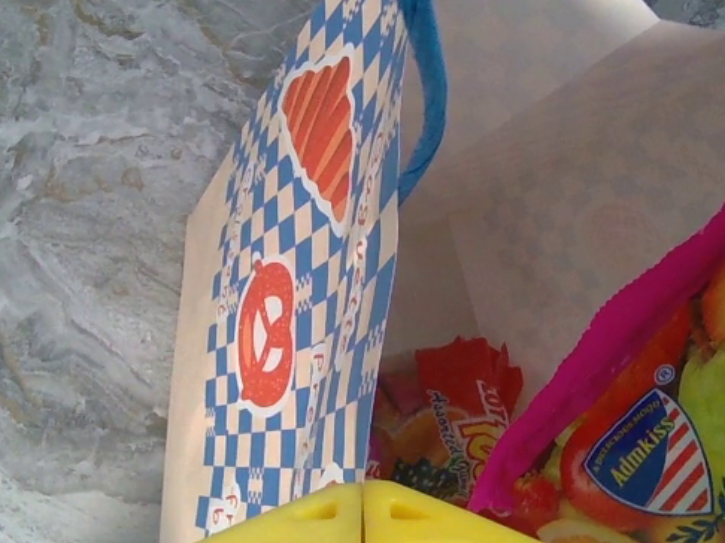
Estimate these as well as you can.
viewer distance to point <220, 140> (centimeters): 40.2
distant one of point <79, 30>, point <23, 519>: point <79, 30>
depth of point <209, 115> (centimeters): 40.5
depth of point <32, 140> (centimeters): 35.1
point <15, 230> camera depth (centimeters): 33.2
